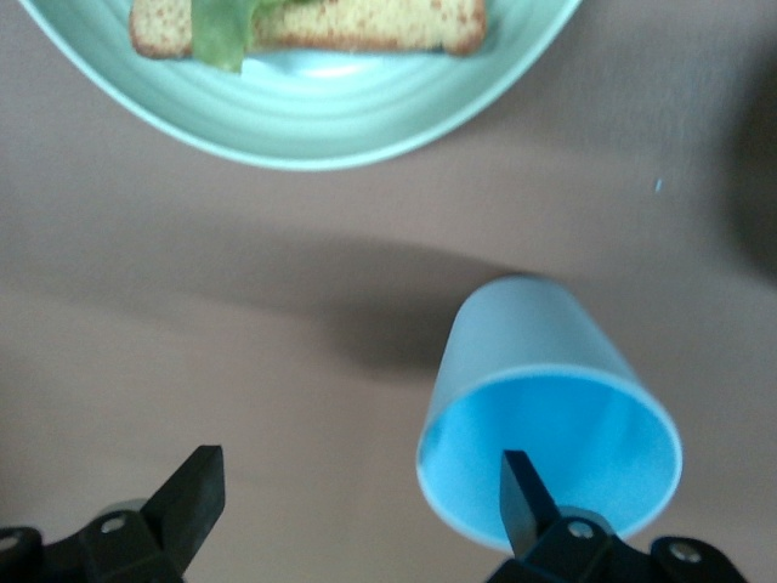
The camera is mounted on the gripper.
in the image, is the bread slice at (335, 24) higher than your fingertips yes
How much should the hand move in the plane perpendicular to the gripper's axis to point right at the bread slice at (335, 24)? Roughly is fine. left: 1 cm; up: 15 cm
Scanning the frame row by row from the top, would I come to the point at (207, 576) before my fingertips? no
